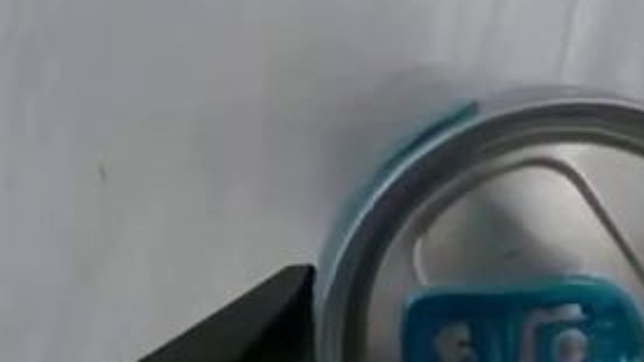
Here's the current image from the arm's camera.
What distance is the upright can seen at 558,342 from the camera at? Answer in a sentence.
The upright can seen at 558,342 lies at roughly 8.0 cm from the camera.
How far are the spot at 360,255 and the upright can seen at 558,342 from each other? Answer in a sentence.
The segment joining the spot at 360,255 and the upright can seen at 558,342 has a length of 2.4 cm.
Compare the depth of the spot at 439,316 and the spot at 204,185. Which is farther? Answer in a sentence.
Given the spot at 439,316 and the spot at 204,185, the farther one from the lens is the spot at 204,185.
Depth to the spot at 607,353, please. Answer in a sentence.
From the lens, the spot at 607,353 is about 7.9 cm away.
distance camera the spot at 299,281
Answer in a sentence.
Judging by eye, the spot at 299,281 is 10.0 cm from the camera.
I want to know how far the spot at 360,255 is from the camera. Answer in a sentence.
The camera sees the spot at 360,255 at a depth of 8.3 cm.
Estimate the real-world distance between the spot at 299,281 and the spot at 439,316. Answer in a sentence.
The 3D distance between the spot at 299,281 and the spot at 439,316 comes to 2.4 cm.
